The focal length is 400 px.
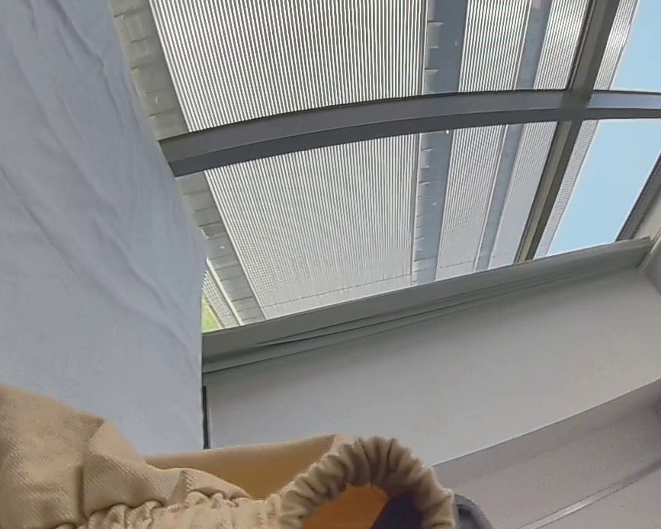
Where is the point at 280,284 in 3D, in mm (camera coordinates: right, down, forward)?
(-240, 95, 1936)

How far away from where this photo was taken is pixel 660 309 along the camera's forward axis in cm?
202.0

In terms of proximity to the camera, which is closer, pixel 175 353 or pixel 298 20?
pixel 175 353

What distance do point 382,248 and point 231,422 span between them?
3.712ft

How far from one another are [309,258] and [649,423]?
2779 millimetres

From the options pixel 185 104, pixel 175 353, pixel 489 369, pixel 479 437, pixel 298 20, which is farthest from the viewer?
pixel 489 369

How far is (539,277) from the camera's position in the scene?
6.887ft

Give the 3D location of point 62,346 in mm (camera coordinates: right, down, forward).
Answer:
(-435, 121, 586)

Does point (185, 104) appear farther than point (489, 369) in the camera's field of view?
No

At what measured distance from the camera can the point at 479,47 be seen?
131.8 cm

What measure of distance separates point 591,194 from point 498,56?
1.121m

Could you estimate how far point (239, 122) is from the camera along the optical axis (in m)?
1.417

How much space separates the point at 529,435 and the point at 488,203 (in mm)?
1216

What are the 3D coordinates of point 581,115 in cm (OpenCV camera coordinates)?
(104.3, -67.0, 142.5)

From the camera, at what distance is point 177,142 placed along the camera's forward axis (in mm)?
1395

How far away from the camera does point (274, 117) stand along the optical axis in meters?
1.419

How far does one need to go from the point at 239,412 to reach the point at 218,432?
140 millimetres

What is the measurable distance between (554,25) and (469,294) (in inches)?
54.30

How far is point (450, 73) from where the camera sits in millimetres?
1397

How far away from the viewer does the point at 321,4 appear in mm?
1149

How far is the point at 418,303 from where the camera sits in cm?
201.7

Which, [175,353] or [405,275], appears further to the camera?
[405,275]

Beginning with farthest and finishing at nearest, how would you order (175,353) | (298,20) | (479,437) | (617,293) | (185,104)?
(617,293), (479,437), (185,104), (298,20), (175,353)
